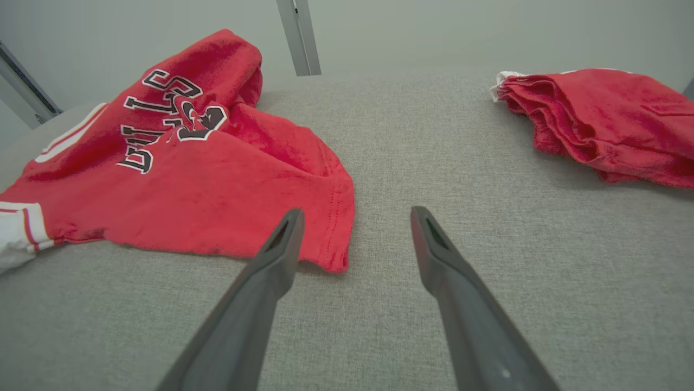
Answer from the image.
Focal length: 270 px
For this photo, is point 165,136 or point 590,204 closer to the camera?
point 590,204
Report the depth value at point 367,336. A rough figure will do.
Its depth is about 0.16 m.
How far away does point 512,273 sit from the point where this was shot? A rough figure will do.
The depth is 0.17 m.
How far off is point 165,136 from point 352,161? A rough figure will do.
~0.21 m
From where this photo was taken, how far away is point 248,173? A rough figure will do.
Close to 0.22 m.
